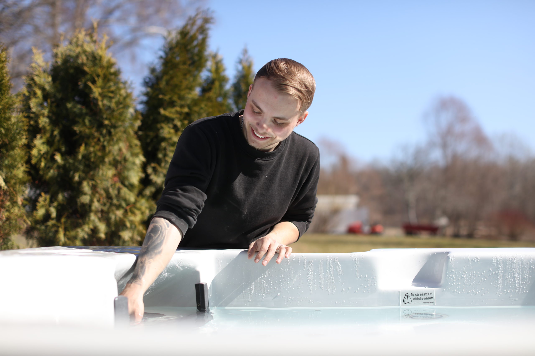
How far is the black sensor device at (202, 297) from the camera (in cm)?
169.1
